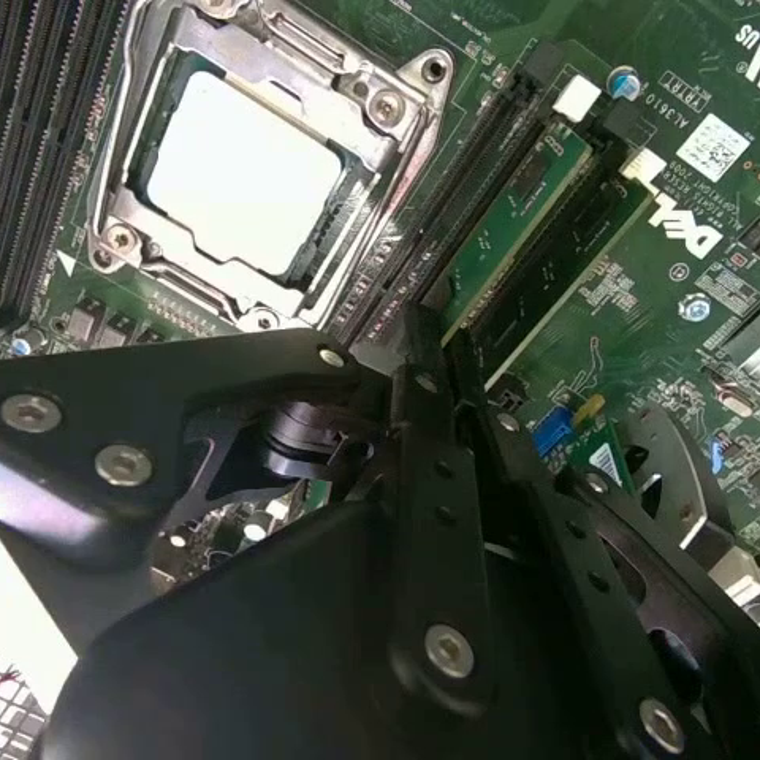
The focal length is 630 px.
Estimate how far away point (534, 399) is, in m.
0.192
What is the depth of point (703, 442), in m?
0.191
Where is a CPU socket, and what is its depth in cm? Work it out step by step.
Pixel: (265, 151)
Edges: (110, 118), (399, 207)
Size in pixels = sqrt((399 - 110)^2 + (207 - 118)^2) = 302 px
Physical size: about 7.9 cm
Depth = focal length * physical size / size in pixels = 630 * 7.9 / 302 = 16.5 cm
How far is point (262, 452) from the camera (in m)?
0.111
